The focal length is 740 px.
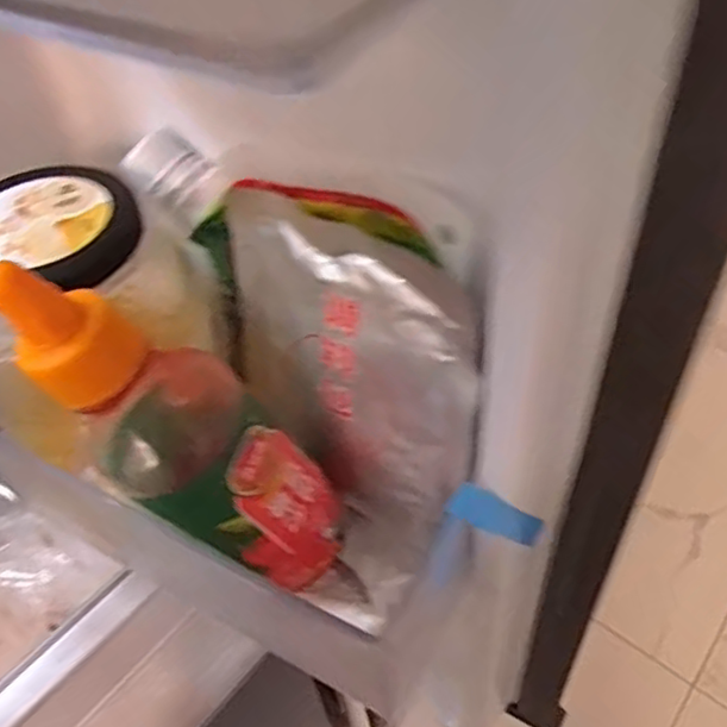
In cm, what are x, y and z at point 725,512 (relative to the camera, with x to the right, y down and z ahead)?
(76.3, 31.3, 154.5)

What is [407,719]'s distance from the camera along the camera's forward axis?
1.337 m

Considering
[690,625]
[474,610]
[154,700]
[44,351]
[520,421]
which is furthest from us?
[690,625]

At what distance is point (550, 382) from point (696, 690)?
1.341 metres

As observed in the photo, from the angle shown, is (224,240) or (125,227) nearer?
(125,227)

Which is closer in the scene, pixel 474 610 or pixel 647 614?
pixel 474 610

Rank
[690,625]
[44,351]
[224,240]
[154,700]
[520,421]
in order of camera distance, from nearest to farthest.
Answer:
[44,351]
[520,421]
[224,240]
[154,700]
[690,625]

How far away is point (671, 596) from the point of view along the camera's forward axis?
1458mm

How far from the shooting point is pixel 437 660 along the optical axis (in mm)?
384

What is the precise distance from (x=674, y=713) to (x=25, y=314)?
1.406m

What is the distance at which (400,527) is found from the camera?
1.043ft

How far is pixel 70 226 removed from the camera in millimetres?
264

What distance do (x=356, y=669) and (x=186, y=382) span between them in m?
0.156

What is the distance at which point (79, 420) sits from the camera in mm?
281

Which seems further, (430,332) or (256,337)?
(256,337)

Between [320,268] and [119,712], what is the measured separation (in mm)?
334

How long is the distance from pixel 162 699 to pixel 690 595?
1.263m

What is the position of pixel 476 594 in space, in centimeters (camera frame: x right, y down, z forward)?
(5.2, 10.5, 33.8)

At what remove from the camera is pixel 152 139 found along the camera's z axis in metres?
0.293

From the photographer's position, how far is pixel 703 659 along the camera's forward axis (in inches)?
53.43

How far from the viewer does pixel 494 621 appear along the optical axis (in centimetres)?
37.1

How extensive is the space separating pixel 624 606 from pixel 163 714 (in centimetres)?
117.4

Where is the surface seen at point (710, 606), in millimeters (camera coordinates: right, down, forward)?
(676, 472, 1430)
